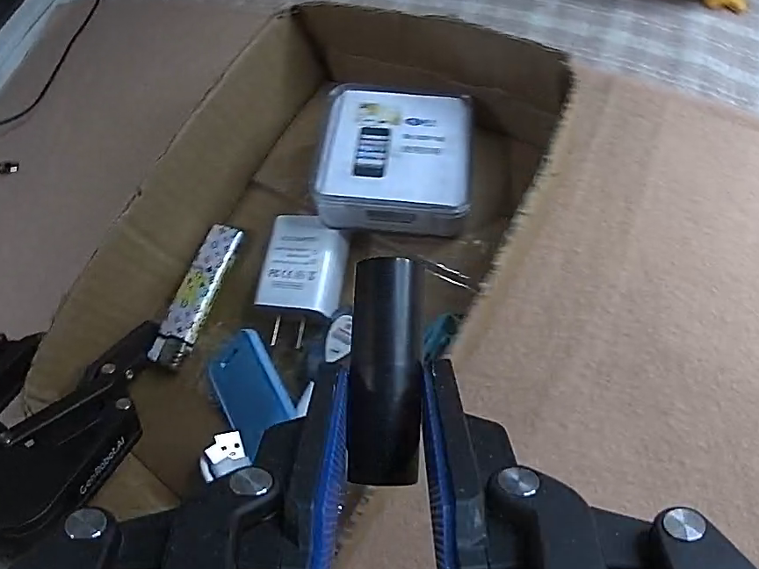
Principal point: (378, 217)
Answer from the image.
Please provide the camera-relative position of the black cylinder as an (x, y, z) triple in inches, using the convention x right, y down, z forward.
(0.0, 0.8, 4.7)
